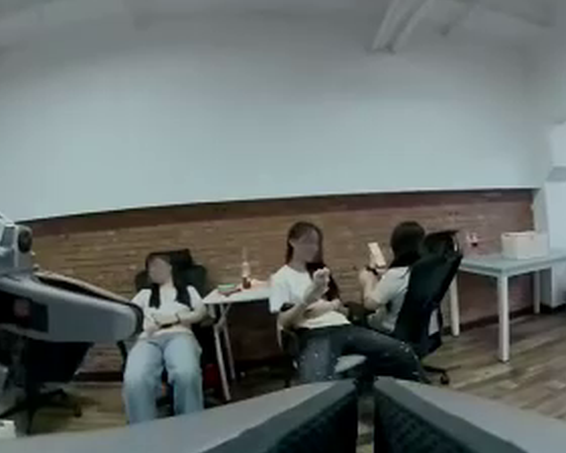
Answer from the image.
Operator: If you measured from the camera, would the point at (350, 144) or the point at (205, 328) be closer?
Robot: The point at (205, 328).
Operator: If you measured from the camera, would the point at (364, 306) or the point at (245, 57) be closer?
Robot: The point at (364, 306).
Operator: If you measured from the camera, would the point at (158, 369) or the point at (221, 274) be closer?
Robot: The point at (158, 369).
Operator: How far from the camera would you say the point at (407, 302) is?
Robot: Around 1.60 m.
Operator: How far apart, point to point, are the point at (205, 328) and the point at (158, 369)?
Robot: Around 0.52 m.
